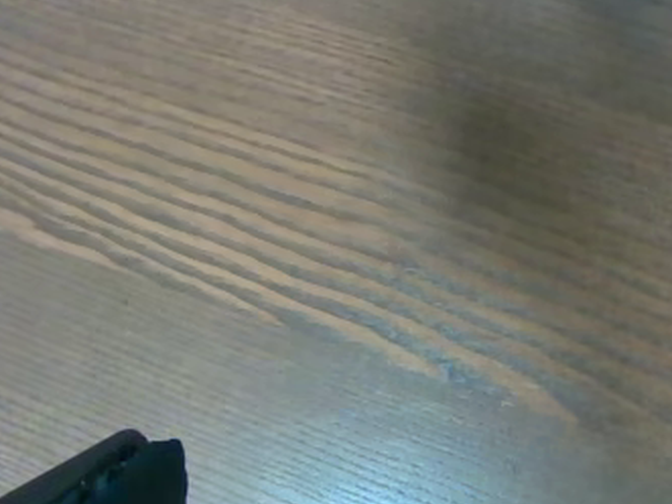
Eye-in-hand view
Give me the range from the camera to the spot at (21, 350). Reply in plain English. The depth of the spot at (21, 350) is 32.7 centimeters.
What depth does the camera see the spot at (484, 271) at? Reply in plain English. Measured from the camera, the spot at (484, 271) is 28.9 centimeters away.
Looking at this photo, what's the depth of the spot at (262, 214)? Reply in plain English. From the lens, the spot at (262, 214) is about 31.4 centimeters away.
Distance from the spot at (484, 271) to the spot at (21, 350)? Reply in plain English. The real-world distance between the spot at (21, 350) and the spot at (484, 271) is approximately 21.2 centimeters.
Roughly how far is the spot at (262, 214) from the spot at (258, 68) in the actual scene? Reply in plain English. Between the spot at (262, 214) and the spot at (258, 68), the distance is 7.2 centimeters.
